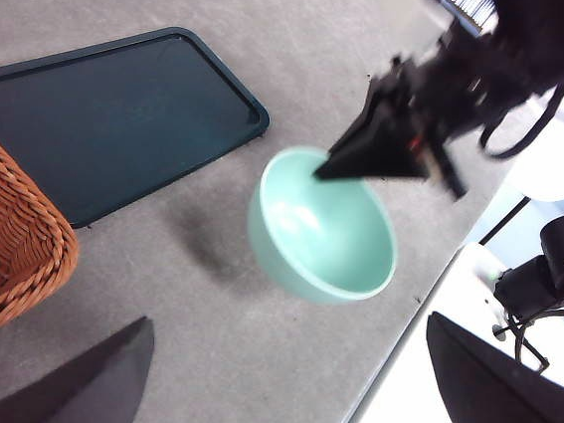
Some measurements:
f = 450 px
1. How far must I push the gripper forward so the fingertips line up with the basket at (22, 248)? Measure in millimeters.
168 mm
2. Move the jaws to point at the tray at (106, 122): how far each way? Measure in millimeters.
left: 173 mm, up: 7 mm
3. I need to line up with the basket. How far sideways? Measure in millimeters.
left: 179 mm
4. Would the hand remain short of the tray following a 200 mm forward move along its axis? (yes/no)
yes
